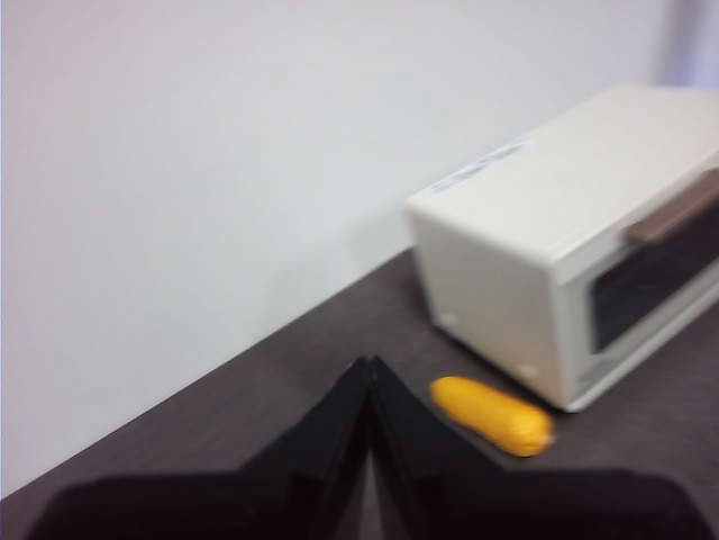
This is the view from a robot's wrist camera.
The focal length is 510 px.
Between the oven at pixel x=562, y=249 and the spot at x=497, y=441, the one lying at greater depth is the spot at x=497, y=441.
The spot at x=148, y=406 lies at a distance from the oven at pixel x=562, y=249 of about 55.9 cm.
In this image, the depth of the spot at x=37, y=134 is roughly 52.8 cm.
The spot at x=148, y=406 has a depth from the camera of 68.3 cm.
The spot at x=622, y=208 appears at a camera distance of 44.9 cm.
The spot at x=403, y=510 and the spot at x=497, y=441 sit about 44.2 cm from each other.
